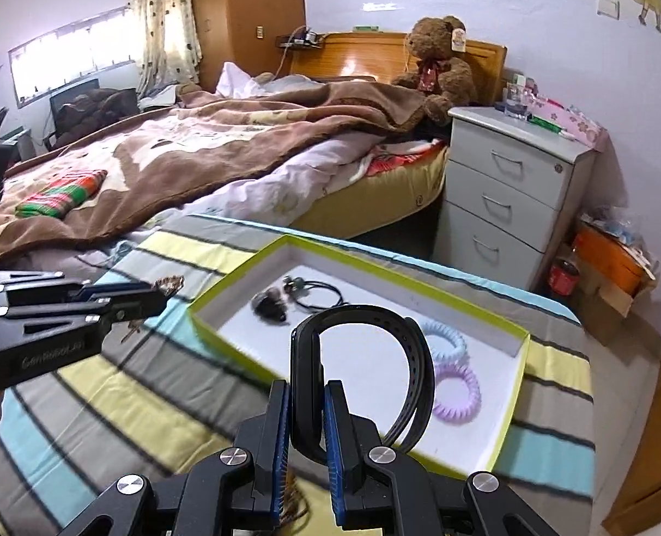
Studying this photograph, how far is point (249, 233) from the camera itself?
439mm

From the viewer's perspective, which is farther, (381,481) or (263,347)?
(263,347)

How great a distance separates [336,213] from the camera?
0.868 metres

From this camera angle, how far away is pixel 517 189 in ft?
2.698

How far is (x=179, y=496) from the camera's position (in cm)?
5.9

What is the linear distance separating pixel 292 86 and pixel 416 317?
165.7cm

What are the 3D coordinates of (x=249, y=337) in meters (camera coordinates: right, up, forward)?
(-0.074, -0.063, 0.295)

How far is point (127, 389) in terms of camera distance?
9.63 inches

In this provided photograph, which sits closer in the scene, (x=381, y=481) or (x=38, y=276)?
(x=381, y=481)

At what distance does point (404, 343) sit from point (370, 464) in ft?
0.208

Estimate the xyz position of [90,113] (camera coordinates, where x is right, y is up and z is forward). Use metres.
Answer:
(-1.644, 1.168, 1.739)

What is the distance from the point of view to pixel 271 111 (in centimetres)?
116.5

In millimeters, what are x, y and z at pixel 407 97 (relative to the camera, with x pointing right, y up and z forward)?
(280, 614, 1068)

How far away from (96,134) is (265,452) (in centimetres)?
200.4

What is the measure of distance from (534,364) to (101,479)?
39.4 centimetres

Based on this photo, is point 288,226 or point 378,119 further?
point 378,119

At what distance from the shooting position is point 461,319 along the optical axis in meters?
0.299

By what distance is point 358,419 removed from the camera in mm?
95

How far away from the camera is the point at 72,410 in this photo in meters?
0.219

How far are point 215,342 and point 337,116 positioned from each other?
2.779 ft

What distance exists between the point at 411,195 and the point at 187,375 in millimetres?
878

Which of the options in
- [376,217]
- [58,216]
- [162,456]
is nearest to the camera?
[162,456]

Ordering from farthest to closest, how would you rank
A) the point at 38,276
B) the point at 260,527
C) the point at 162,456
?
the point at 162,456
the point at 38,276
the point at 260,527
